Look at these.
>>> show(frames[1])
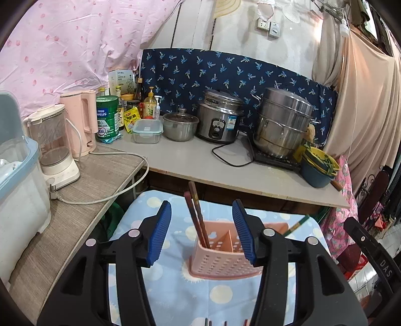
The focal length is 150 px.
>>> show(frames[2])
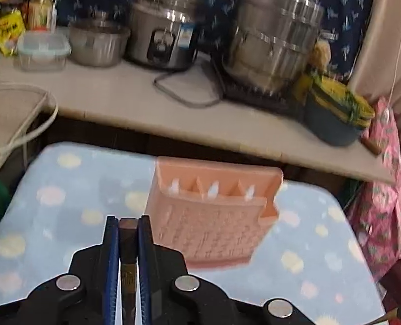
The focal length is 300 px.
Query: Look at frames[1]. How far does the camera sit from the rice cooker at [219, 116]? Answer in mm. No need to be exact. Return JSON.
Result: {"value_mm": 730}
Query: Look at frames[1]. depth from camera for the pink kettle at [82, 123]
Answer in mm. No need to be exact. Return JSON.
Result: {"value_mm": 416}
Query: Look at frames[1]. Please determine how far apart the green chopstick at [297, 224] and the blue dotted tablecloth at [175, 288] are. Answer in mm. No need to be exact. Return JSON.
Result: {"value_mm": 273}
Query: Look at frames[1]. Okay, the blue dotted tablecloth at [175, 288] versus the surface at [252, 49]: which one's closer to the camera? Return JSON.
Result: {"value": "blue dotted tablecloth at [175, 288]"}
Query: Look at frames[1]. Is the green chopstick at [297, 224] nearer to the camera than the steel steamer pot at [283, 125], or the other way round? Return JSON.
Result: {"value": "green chopstick"}
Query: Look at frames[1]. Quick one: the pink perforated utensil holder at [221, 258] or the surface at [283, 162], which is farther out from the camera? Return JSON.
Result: {"value": "surface at [283, 162]"}
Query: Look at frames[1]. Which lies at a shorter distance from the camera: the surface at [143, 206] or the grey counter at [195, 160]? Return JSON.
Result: {"value": "surface at [143, 206]"}
